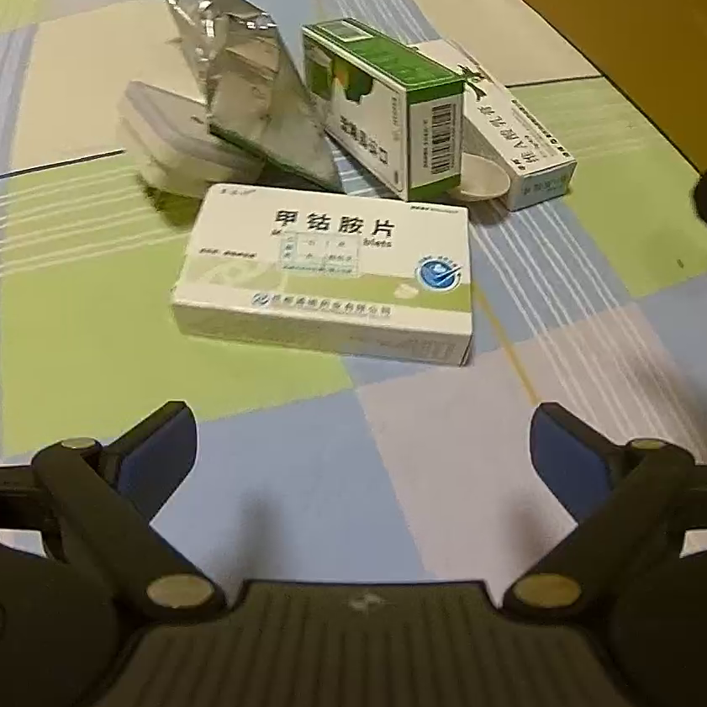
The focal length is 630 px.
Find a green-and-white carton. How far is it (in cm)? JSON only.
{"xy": [290, 268], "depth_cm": 24.7}
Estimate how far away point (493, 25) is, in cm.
42.7
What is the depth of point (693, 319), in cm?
27.5
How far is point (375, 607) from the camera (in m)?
0.059
